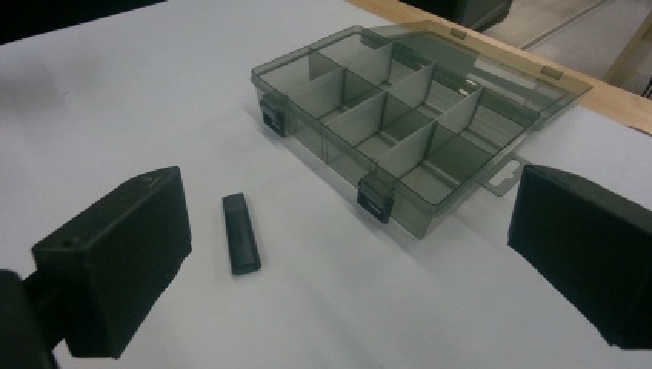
Q: What depth does the camera see the spot at x=597, y=54 at?
A: Around 165.8 centimetres
Q: what is distance of the spot at x=505, y=19 to the camera
A: Around 190.3 centimetres
Q: Estimate how far from the lens the spot at x=414, y=97 is.
A: Around 30.0 centimetres
Q: delta depth the spot at x=351, y=252 vs the spot at x=558, y=219?
A: Around 14.3 centimetres
Q: Let me know the depth of the spot at x=511, y=283.
A: Around 20.2 centimetres
Q: Camera distance of the spot at x=256, y=268?
A: Around 20.7 centimetres
Q: What is the Euclidean distance between the spot at x=351, y=252 and the spot at x=414, y=97?
A: Around 16.1 centimetres
